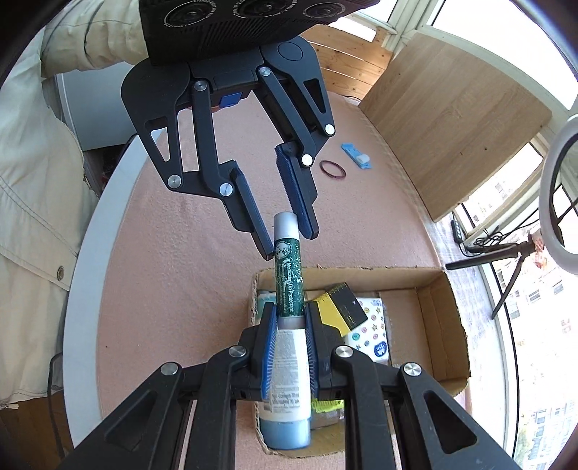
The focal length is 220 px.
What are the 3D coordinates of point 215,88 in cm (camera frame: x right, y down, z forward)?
(-3.8, -8.3, 8.8)

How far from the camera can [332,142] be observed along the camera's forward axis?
0.463 metres

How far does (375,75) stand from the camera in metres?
0.632

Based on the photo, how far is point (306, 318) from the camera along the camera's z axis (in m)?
0.105

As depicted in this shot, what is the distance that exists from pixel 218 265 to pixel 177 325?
0.274 feet

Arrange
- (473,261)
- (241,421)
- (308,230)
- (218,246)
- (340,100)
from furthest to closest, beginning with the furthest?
(340,100) → (473,261) → (218,246) → (241,421) → (308,230)

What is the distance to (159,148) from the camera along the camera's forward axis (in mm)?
328

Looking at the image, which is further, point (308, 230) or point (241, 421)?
point (241, 421)

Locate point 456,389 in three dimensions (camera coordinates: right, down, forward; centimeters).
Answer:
(20.2, 16.9, 17.4)

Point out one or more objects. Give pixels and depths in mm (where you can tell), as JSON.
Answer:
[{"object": "blue clip", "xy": [356, 156], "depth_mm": 446}, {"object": "box", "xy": [440, 325], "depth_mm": 245}, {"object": "stick", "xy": [289, 278], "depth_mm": 122}, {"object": "rubber band", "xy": [332, 169]}, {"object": "black-and-yellow card", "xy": [341, 307], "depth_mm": 226}]

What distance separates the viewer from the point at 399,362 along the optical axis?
0.769ft

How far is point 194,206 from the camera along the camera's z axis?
28.4 centimetres

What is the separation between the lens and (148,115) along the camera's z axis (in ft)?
0.258

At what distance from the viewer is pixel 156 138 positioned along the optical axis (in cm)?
34.0

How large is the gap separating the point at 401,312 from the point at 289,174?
9.93 inches

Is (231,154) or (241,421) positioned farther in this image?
(231,154)

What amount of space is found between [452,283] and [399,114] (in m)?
0.492

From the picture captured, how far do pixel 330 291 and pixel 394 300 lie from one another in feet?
0.378
